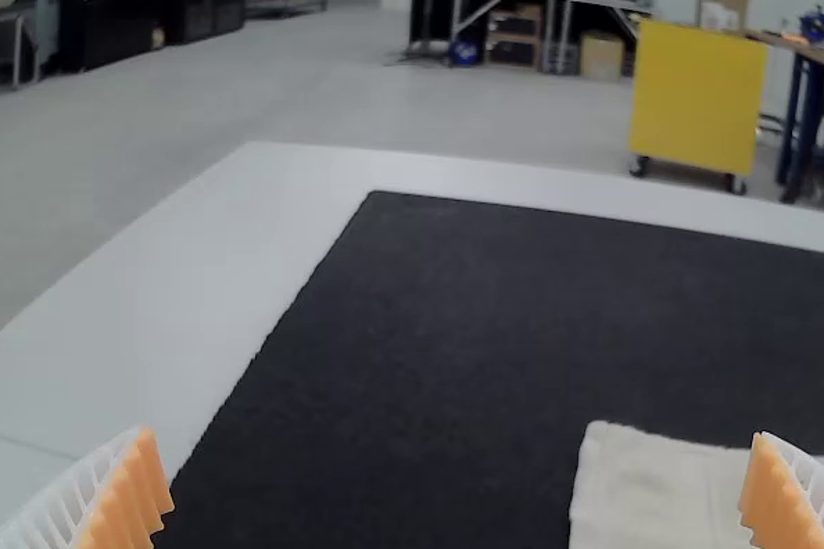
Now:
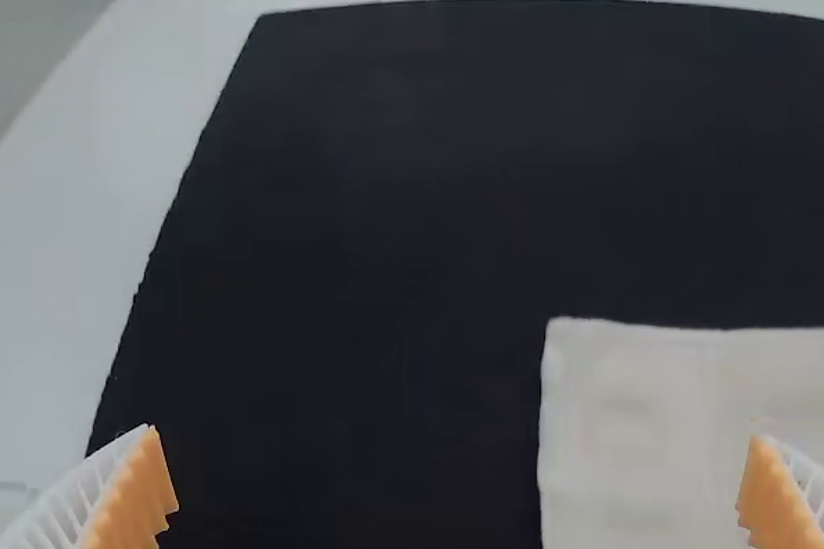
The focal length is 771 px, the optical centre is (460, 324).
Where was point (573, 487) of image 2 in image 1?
[598, 522]
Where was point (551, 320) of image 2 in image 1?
[591, 423]
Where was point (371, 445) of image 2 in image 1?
[441, 476]
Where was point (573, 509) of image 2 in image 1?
[596, 536]
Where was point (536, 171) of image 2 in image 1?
[590, 333]
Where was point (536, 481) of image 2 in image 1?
[568, 516]
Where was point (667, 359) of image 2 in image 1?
[679, 458]
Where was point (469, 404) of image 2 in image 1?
[522, 463]
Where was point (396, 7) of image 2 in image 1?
[487, 207]
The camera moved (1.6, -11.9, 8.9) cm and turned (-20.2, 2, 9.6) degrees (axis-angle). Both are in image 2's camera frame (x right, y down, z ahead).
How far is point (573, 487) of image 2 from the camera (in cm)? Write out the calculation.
Match in image 1: (598, 522)
Lens distortion: too large to triangulate
Estimated depth ≈ 32.4 cm
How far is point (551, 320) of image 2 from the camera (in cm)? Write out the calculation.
Match in image 1: (591, 423)
Lens distortion: small
Without the rotation = (591, 423) rotated by (20.2, -2, -9.6) degrees = (558, 127)
Shift in y = 127 − 320 = -193 px
Pixels from centre = 127 − 324 = -197 px
Depth = (focal length × move down − pixels from centre × move ahead) ÷ shift = (771 × (-11.9) − (-197) × 8.9) ÷ (-193) = (-9174.9 − (-1753.3)) ÷ (-193) = -7421.6 ÷ (-193) = 38.5 cm
